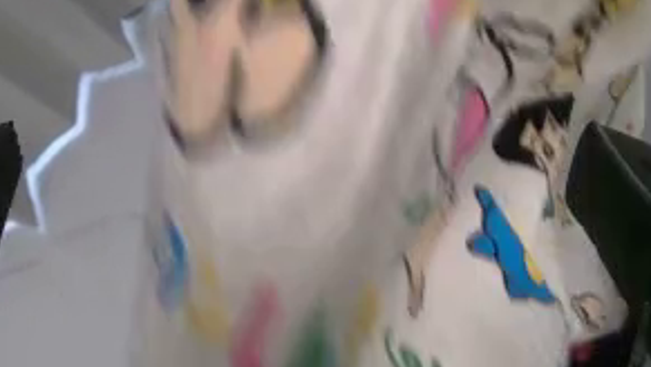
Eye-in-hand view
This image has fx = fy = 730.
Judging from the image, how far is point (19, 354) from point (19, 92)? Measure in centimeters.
53.2 cm or so.
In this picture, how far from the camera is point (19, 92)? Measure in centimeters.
Depth: 143.1 cm.
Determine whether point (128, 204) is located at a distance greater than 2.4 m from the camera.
No.
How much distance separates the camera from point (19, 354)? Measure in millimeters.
Close to 1399 mm.
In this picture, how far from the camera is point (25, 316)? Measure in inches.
The depth is 56.3 in.
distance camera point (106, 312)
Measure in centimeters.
Maybe 136.2 cm.
